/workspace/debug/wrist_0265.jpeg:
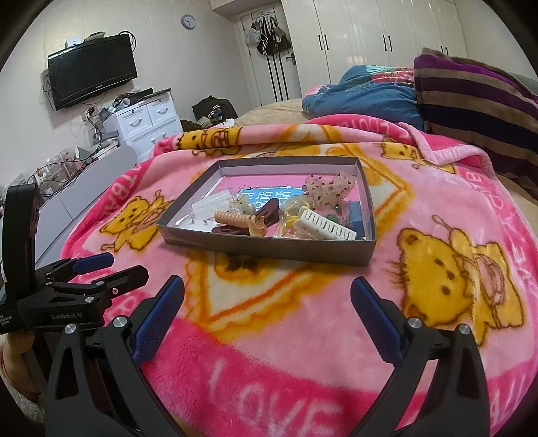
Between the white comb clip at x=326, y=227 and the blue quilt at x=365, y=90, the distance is 56.5 cm.
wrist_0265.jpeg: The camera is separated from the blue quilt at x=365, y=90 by 50.2 cm.
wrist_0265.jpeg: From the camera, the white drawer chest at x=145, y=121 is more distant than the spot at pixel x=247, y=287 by 95.6 cm.
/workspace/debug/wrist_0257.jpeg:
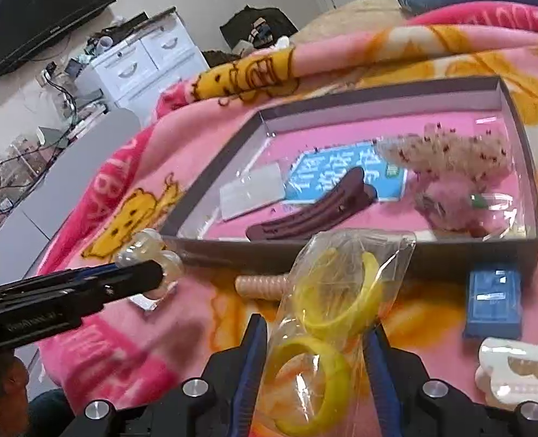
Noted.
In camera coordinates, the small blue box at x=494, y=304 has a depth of 13.2 cm.
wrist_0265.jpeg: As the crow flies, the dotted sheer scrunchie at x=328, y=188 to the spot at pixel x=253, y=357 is 23.4 cm.
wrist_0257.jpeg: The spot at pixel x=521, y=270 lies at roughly 14.4 cm from the camera.
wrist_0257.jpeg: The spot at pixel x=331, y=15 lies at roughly 116.4 cm from the camera.
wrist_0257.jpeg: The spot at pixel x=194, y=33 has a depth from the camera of 192.6 cm.
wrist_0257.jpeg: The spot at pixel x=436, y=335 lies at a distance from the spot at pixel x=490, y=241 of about 5.9 cm.
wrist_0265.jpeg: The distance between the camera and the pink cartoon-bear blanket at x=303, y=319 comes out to 18.1 cm.
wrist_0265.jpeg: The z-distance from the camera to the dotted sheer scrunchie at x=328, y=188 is 28.4 cm.
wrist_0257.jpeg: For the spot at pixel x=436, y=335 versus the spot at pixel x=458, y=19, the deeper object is the spot at pixel x=458, y=19.
